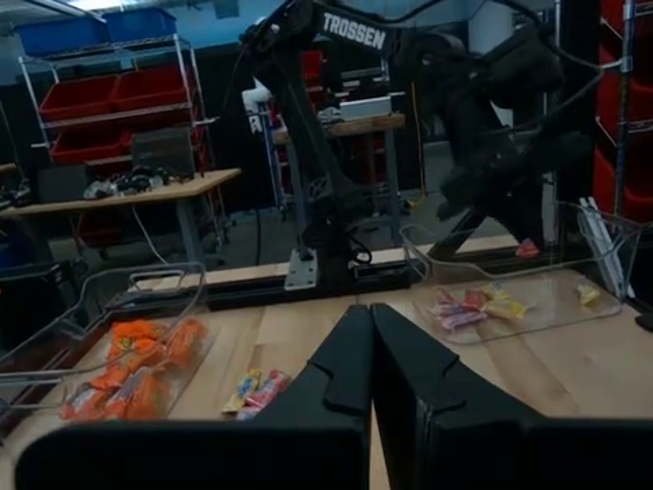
**Question:** How far does the camera sit from the spot at pixel <182, 169>? Report lengths in m.
**Answer:** 3.000 meters.

**Question:** Give me the depth of the spot at pixel <17, 395>. Report lengths in m.
**Answer:** 0.446 meters.

**Question:** how far is it the spot at pixel <146, 343> to the spot at pixel <242, 369>
Report lengths in m.
**Answer:** 0.128 meters.

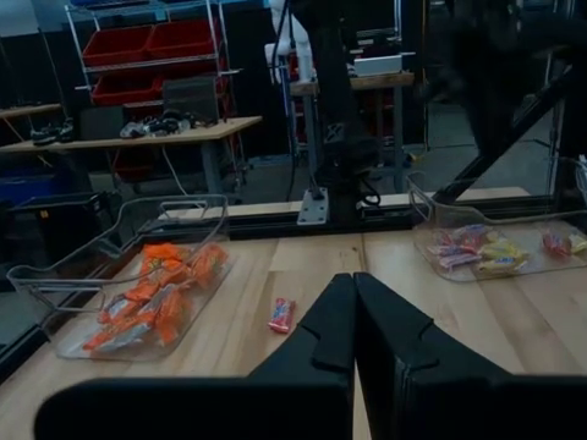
**Question:** How far does the camera sit from the spot at pixel <491, 295>? Report lengths in m.
**Answer:** 0.460 meters.

**Question:** Give me the depth of the spot at pixel <264, 100>. Report lengths in m.
**Answer:** 3.585 meters.

**Question:** how far is it the spot at pixel <165, 119> to the spot at pixel <264, 100>
Report lengths in m.
**Answer:** 1.129 meters.

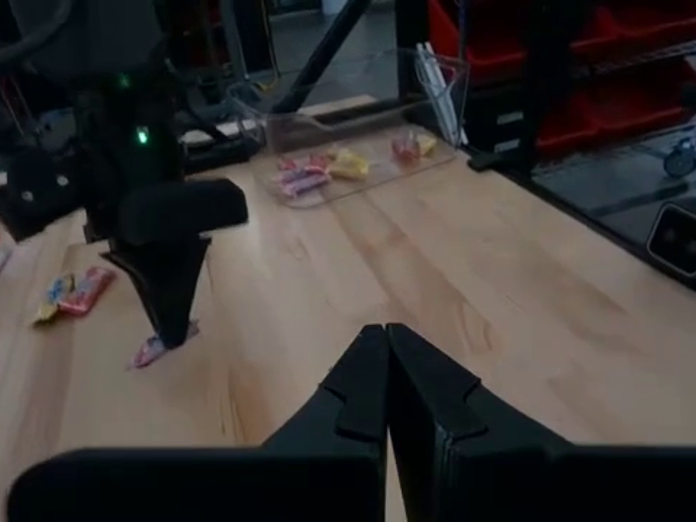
**Question:** How far does the camera sit from the spot at pixel <685, 260>? Report lengths in m.
**Answer:** 0.345 meters.

**Question:** Give me the depth of the spot at pixel <319, 138>. Report lengths in m.
**Answer:** 0.615 meters.

**Question:** how far is it the spot at pixel <340, 277> to the spot at pixel <147, 58>
Report lengths in m.
**Answer:** 0.227 meters.

